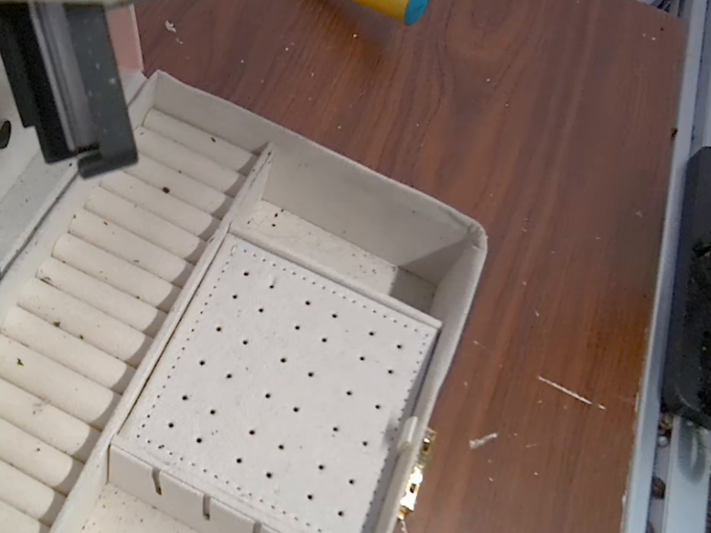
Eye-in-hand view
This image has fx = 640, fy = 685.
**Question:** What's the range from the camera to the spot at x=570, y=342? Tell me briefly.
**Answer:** Roughly 41.2 cm.

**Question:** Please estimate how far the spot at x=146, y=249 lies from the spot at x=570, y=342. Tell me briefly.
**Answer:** Straight line: 25.2 cm.

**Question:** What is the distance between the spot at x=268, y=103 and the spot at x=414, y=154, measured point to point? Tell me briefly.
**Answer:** 9.7 cm or so.

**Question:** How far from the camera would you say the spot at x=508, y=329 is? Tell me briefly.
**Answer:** 40.2 cm, roughly.

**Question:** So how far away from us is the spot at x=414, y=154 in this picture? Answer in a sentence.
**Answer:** The spot at x=414, y=154 sits about 44.8 cm away.

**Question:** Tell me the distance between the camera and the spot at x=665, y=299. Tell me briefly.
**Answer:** Maybe 45.4 cm.

